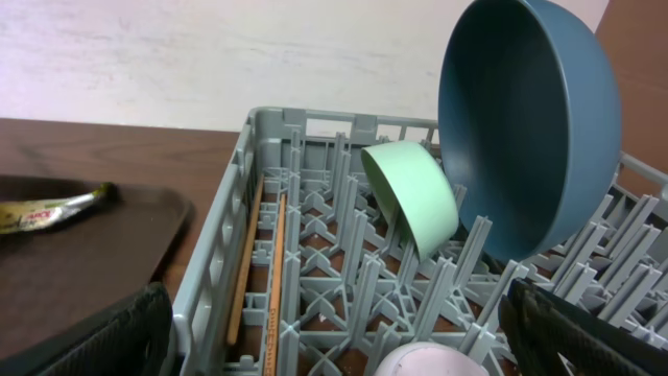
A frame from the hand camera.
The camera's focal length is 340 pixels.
The lateral move that lines the hand up with the blue bowl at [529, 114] is 16.0 cm right.
The blue bowl lies ahead of the gripper tips, along the gripper axis, by 20.2 cm.
According to the wrist camera, the blue bowl sits relative to the claw's center line at 1.1 cm up.
